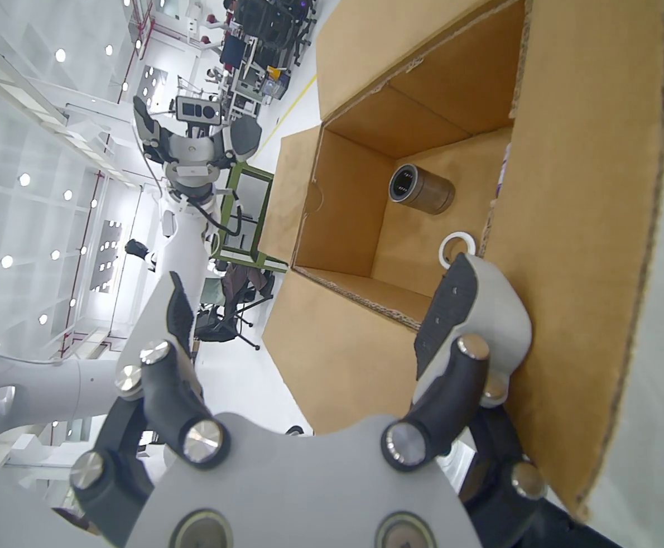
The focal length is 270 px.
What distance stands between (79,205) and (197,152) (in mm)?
6979

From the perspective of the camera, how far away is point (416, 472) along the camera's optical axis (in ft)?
0.189

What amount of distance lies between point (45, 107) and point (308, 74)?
4034mm

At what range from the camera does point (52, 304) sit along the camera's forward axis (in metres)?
4.666

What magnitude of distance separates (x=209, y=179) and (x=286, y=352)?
0.263 m

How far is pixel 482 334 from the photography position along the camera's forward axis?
0.262 ft

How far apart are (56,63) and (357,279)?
6295mm

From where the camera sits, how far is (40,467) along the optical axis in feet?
11.440

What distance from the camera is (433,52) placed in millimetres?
220

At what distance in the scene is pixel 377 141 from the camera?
1.378 feet

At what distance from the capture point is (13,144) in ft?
10.817

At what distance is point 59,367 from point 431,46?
2.003ft

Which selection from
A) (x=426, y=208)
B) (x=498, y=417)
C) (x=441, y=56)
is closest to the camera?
(x=498, y=417)

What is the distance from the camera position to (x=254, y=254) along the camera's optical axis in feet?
6.629

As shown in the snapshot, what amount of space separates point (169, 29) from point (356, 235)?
7.589m

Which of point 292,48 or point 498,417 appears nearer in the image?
point 498,417

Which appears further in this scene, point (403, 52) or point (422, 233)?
point (422, 233)

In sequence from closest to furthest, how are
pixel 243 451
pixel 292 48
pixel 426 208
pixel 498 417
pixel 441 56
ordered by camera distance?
pixel 243 451, pixel 498 417, pixel 441 56, pixel 426 208, pixel 292 48

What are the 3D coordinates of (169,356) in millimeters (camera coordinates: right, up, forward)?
(-48, -24, 75)

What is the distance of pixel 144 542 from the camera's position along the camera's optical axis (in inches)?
1.70

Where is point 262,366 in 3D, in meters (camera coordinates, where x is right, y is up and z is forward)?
(-0.731, -0.938, 2.668)

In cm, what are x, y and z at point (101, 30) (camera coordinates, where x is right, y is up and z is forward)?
(-425.6, 450.3, 400.6)

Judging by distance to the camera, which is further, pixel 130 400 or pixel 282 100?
pixel 282 100
